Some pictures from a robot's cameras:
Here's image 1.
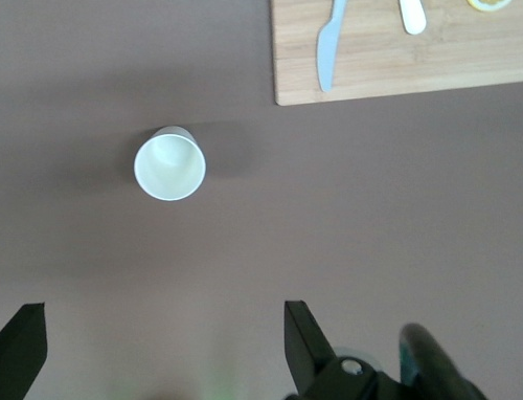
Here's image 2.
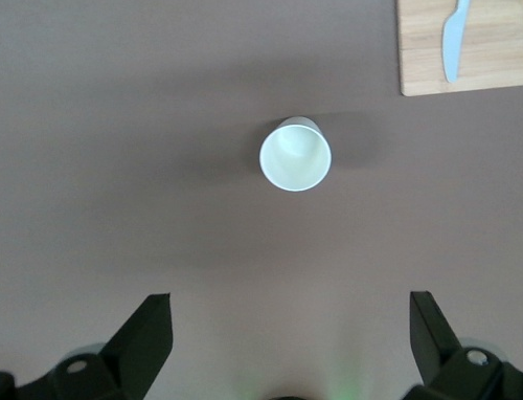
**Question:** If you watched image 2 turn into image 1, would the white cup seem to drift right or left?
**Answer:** left

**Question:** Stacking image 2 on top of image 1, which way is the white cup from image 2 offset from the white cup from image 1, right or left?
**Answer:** right

